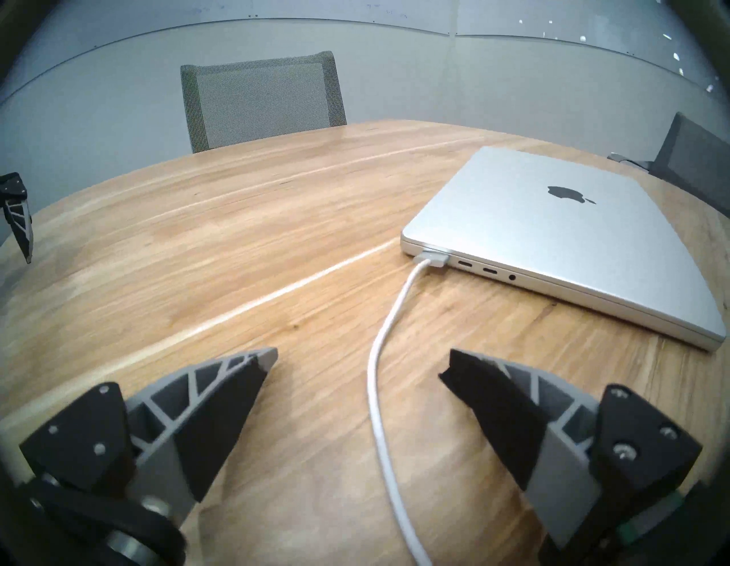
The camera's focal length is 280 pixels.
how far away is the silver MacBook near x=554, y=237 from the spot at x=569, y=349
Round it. 9 cm
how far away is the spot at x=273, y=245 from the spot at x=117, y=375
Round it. 13 cm
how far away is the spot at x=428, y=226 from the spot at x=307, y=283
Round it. 9 cm
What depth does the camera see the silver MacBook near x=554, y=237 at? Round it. 18 cm
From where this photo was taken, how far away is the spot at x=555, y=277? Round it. 14 cm
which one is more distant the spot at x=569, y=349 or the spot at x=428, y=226 The spot at x=428, y=226
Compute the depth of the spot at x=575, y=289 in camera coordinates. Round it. 14 cm
